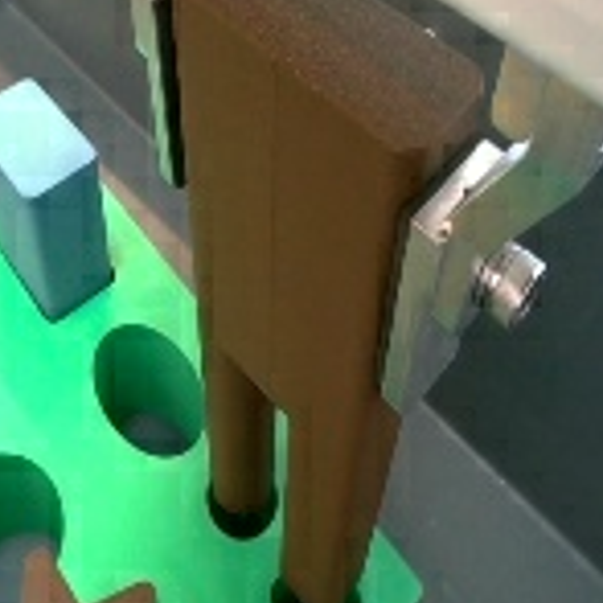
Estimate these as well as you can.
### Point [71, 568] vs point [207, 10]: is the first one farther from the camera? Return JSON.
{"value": true}

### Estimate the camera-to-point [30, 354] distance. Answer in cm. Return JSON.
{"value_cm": 25.6}

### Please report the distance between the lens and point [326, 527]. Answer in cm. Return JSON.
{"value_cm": 17.2}

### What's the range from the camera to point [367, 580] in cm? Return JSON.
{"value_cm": 22.5}

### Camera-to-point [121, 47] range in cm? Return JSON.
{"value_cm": 39.2}

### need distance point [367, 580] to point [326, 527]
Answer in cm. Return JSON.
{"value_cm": 6.3}

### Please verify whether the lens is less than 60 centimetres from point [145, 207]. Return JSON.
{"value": true}

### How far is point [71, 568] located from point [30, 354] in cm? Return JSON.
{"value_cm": 7.6}

